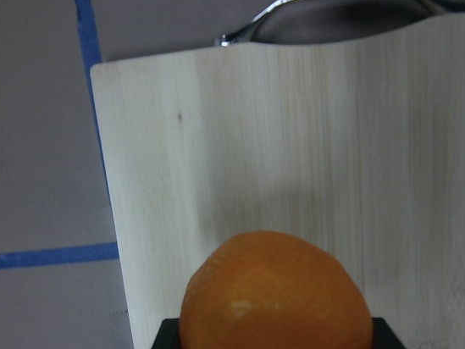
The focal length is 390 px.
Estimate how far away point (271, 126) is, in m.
0.191
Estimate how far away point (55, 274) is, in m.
0.235
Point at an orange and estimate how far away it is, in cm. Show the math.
Position in the image: (276, 320)
Opposite edges: (180, 314), (369, 314)
Size in pixels = 369 - 180 = 189 px
Physical size ≈ 6.8 cm
Distance from the camera = focal length * physical size / size in pixels = 390 * 6.8 / 189 = 14.0 cm
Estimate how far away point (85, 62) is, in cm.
20.7
